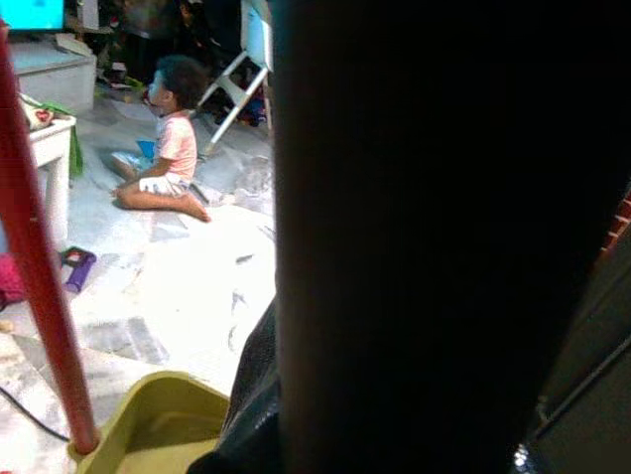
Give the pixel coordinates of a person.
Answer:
[167, 147]

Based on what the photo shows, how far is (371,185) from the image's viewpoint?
0.198ft

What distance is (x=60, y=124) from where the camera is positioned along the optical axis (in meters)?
0.997

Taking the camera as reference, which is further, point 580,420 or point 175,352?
point 175,352

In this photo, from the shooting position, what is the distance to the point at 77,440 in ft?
1.482

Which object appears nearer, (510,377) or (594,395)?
(510,377)

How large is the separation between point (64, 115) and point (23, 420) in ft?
2.362

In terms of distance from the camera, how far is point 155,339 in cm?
105.4

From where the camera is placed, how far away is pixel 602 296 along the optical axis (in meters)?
0.518

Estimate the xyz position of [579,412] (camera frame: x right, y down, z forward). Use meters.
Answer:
(0.387, 0.257, 0.594)

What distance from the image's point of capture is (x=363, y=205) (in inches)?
2.41

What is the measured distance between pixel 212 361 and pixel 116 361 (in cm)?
22.7

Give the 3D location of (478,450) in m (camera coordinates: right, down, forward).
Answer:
(0.027, 0.035, 0.067)

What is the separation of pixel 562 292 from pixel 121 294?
1.245 meters

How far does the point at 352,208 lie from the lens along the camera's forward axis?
62 mm

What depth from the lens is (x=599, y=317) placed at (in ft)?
1.742

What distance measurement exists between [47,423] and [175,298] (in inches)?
17.77

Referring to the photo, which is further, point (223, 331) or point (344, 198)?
point (223, 331)
